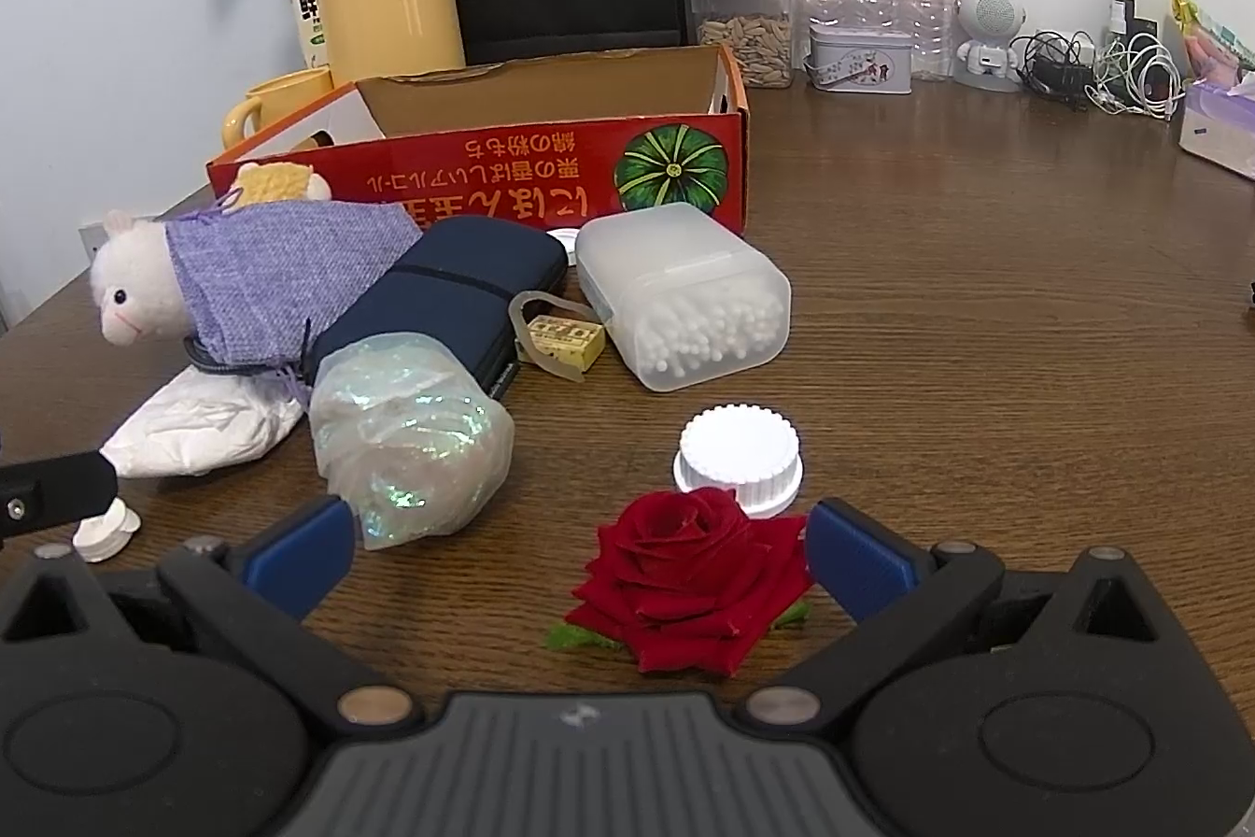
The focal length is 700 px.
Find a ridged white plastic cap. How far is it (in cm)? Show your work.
Pixel: (744, 449)
Endpoints: (682, 433), (801, 479)
Span in the image = sqrt((801 - 682)^2 + (479 - 433)^2) = 128 px
True span ≈ 4.0 cm
Distance = focal length * true span / span in the image = 700 * 4.0 / 128 = 21.9 cm
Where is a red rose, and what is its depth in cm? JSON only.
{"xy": [692, 580], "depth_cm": 14.9}
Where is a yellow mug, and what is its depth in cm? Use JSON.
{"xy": [272, 100], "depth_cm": 62.0}
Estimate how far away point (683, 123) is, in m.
0.332
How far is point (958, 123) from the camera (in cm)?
54.1
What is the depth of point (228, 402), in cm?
25.7
